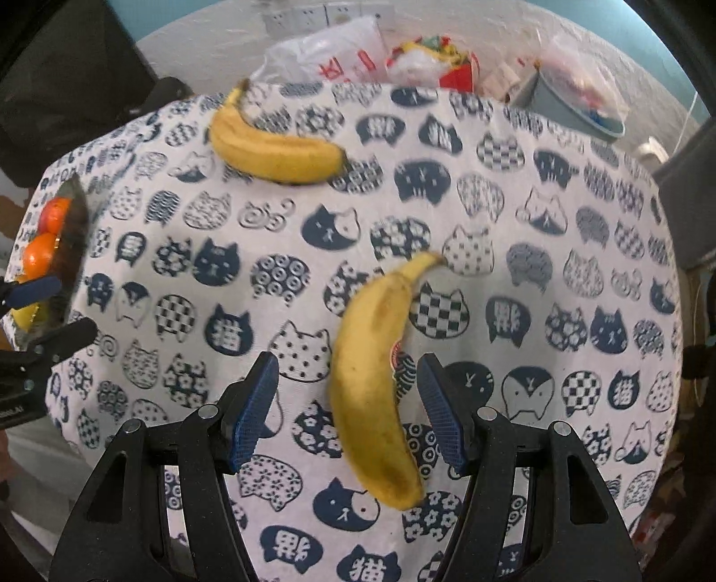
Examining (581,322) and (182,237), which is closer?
(581,322)

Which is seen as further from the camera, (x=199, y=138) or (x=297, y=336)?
(x=199, y=138)

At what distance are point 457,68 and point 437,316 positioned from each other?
504mm

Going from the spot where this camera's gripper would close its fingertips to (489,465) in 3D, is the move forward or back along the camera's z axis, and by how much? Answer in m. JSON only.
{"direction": "back", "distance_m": 0.076}

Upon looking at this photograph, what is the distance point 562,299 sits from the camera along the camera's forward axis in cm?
15.3

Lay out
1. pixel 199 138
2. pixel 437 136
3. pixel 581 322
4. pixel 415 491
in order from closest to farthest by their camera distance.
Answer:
1. pixel 415 491
2. pixel 581 322
3. pixel 437 136
4. pixel 199 138

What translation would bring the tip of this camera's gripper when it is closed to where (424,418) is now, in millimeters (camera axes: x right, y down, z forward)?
(45, 40, 17)

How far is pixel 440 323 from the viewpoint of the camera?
16.3 cm

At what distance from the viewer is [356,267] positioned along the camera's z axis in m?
0.178

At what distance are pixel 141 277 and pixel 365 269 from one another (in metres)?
0.182

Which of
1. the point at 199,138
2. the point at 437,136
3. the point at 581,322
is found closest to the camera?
the point at 581,322

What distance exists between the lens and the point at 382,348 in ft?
0.445

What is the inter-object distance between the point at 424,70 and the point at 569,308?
1.520ft

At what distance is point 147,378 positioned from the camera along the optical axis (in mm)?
164

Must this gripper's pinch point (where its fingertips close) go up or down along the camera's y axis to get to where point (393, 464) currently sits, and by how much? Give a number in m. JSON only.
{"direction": "down", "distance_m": 0.049}

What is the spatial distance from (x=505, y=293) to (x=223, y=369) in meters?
0.194

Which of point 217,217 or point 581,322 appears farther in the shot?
point 217,217

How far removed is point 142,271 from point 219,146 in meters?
0.121

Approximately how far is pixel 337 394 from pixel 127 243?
221mm

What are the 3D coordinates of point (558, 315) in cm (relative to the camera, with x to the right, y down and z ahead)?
(14.8, 1.8, 15.0)

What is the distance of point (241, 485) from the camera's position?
5.30 inches

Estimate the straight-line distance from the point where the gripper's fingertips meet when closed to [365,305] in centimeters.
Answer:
3.3

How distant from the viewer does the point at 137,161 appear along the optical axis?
0.677ft

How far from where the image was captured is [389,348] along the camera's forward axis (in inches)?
5.40

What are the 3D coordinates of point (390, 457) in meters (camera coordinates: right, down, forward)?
(0.022, 0.082, 0.117)

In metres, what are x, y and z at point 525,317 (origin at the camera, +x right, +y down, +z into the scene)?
(0.119, 0.018, 0.155)

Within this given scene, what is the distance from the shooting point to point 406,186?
184 millimetres
